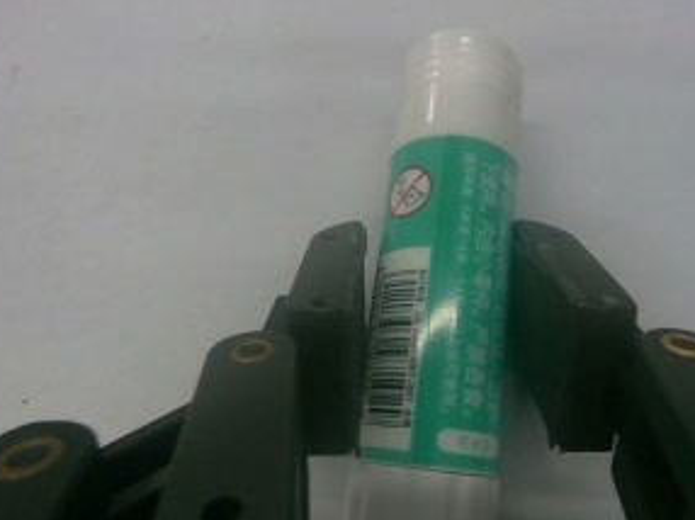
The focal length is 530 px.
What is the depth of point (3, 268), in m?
0.119
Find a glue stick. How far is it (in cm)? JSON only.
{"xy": [421, 501], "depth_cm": 7.5}
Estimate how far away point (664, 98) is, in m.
0.132
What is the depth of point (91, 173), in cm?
12.7
